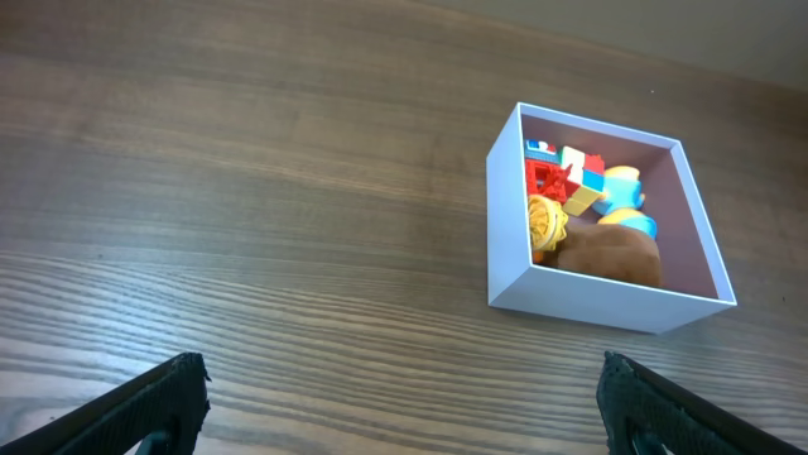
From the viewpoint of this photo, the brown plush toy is 0.362 m away.
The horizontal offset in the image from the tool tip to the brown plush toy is 0.182 m right.
